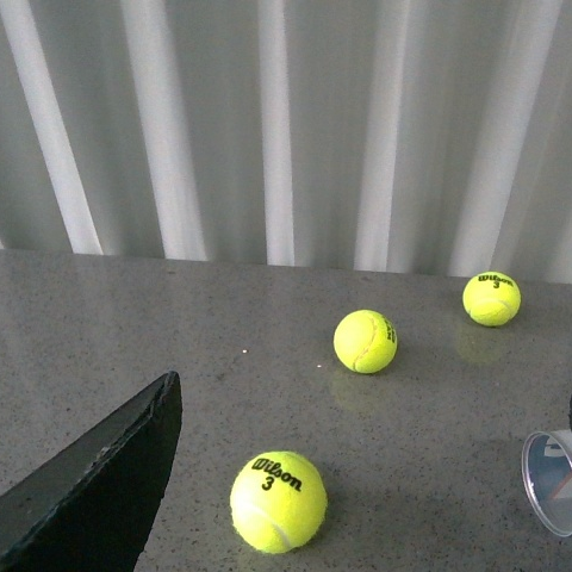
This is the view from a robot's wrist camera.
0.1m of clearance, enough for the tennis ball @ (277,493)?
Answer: yep
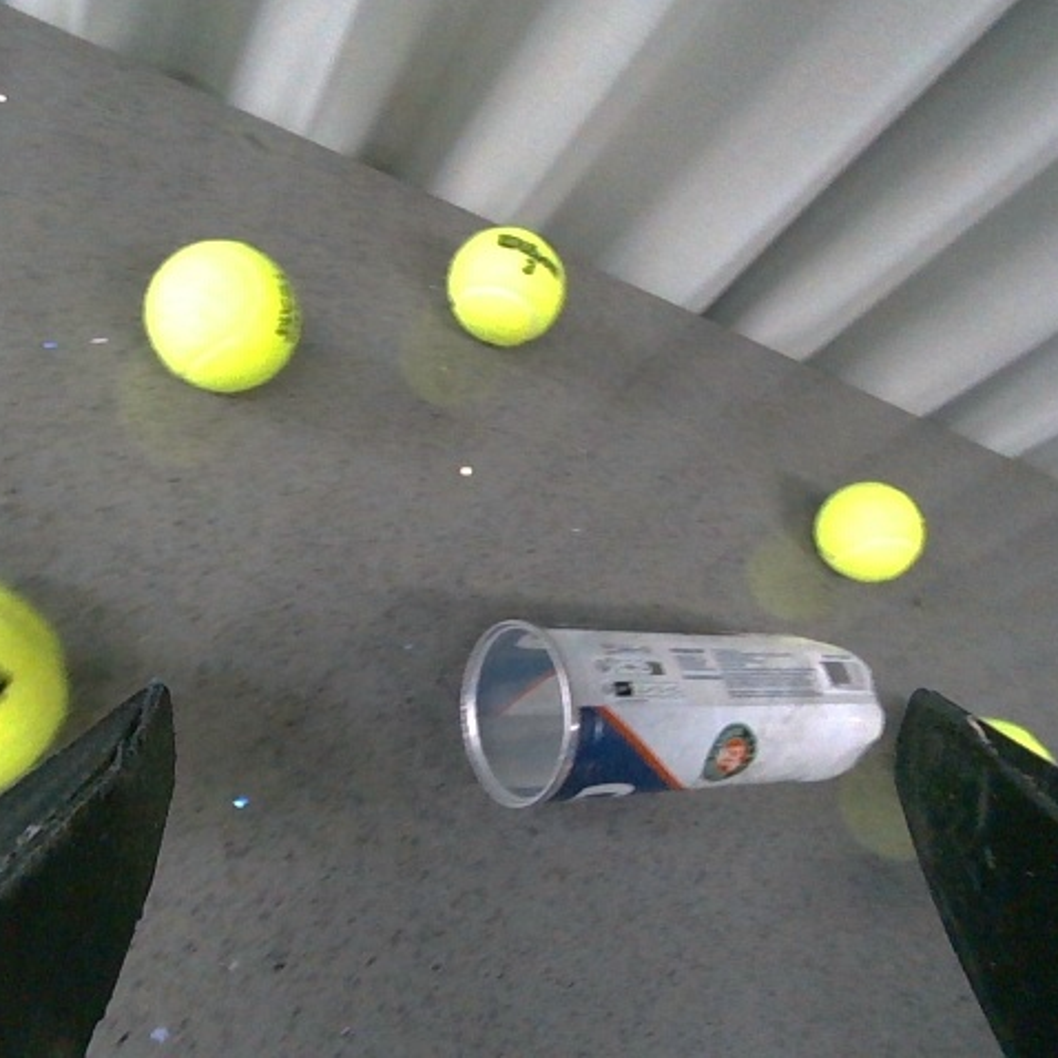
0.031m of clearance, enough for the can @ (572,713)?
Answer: nope
